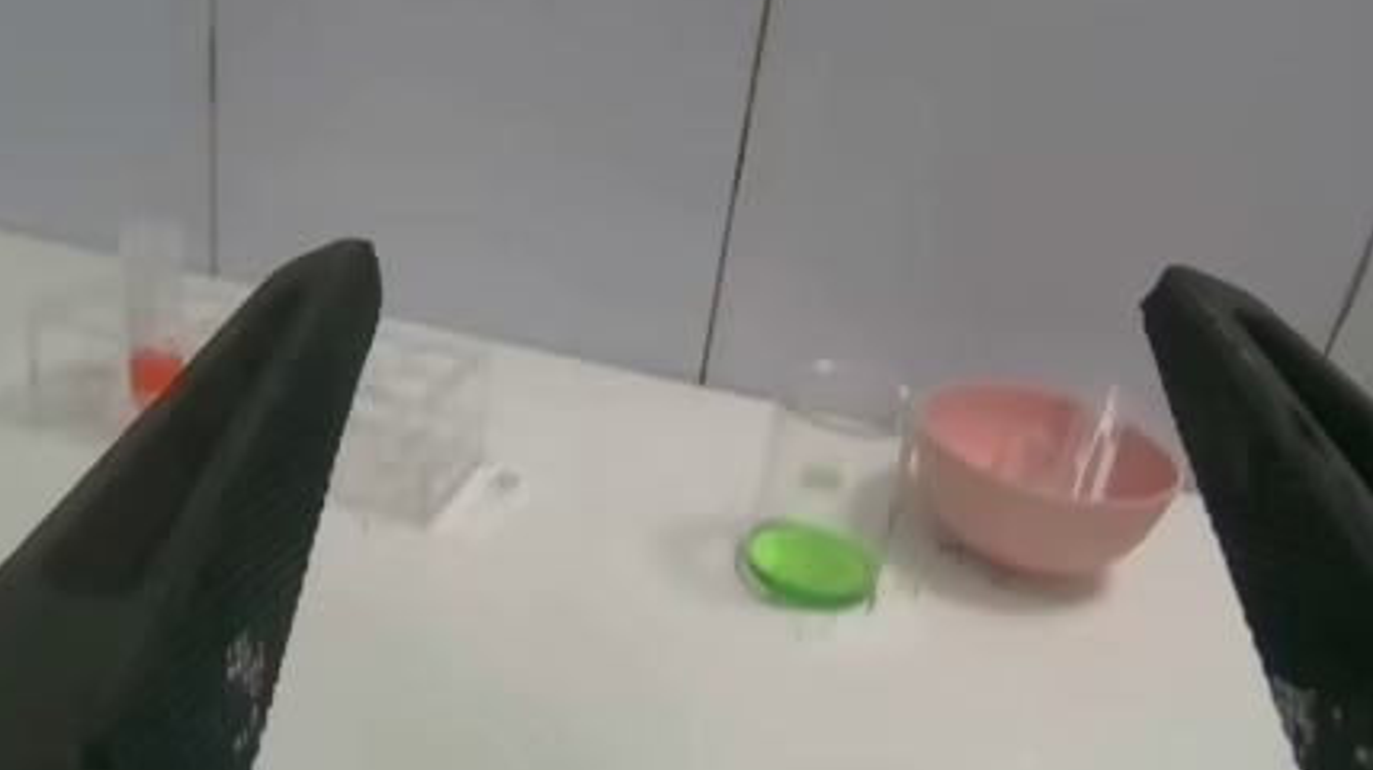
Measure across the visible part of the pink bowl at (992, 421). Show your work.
Physical size ≈ 12.7 cm
Edges: (918, 429), (1147, 531)
Apparent size = sqrt((1147 - 918)^2 + (531 - 429)^2) = 251 px
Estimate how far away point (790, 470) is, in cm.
52.5
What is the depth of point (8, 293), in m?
0.764
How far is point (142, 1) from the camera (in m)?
0.758
